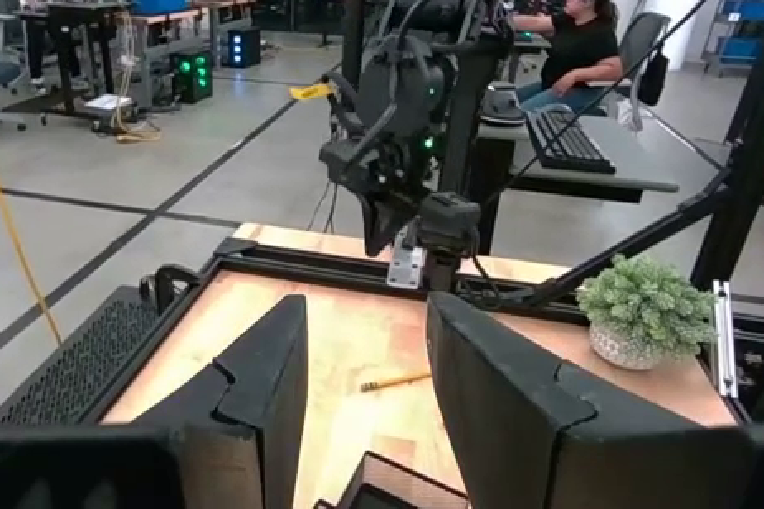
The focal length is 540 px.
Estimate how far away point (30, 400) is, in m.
0.959
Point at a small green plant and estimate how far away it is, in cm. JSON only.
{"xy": [640, 301], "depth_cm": 65.8}
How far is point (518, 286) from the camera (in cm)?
85.0
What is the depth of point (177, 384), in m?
0.657
